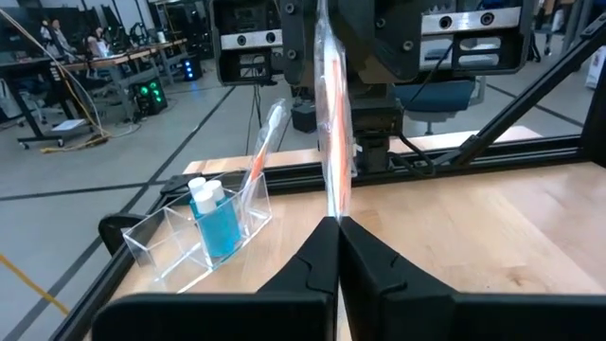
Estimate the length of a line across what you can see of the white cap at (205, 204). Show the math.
Real size ≈ 2.8 cm
Edges: (201, 190), (208, 213)
Size in pixels = √((208 - 201)² + (213 - 190)²) = 24 px
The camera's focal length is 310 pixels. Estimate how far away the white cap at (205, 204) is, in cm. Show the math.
Distance = focal length · real size / size in pixels = 310 · 2.8 / 24 = 36.2 cm
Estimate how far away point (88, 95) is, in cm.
366.6
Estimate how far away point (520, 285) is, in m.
0.310
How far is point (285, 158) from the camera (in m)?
0.625
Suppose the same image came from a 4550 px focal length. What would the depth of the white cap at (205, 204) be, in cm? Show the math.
Distance = focal length · real size / size in pixels = 4550 · 2.8 / 24 = 530.8 cm
